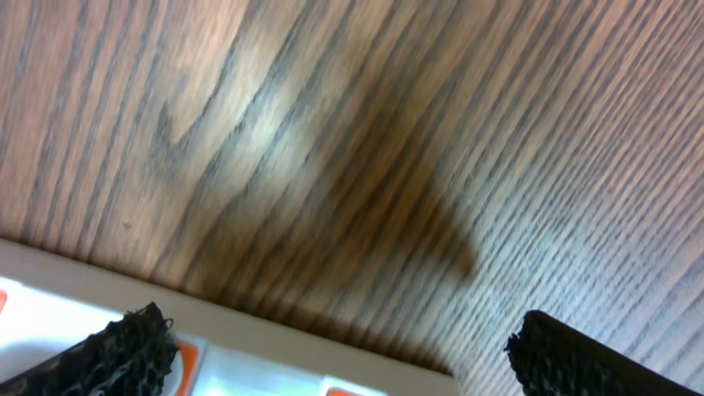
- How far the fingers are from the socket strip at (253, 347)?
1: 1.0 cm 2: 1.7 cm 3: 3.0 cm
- 3
